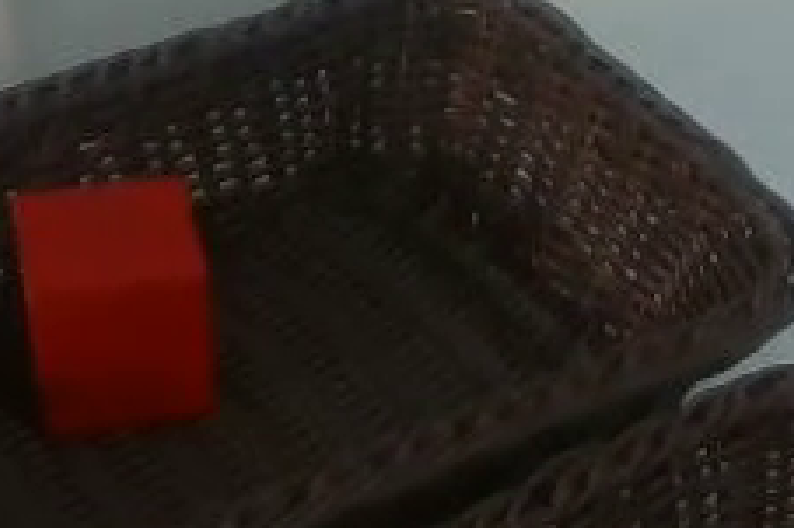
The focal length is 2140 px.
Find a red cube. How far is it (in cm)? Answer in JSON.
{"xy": [110, 253], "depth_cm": 58.1}
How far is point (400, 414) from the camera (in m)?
0.612
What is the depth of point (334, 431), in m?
0.606
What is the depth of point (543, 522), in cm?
52.2
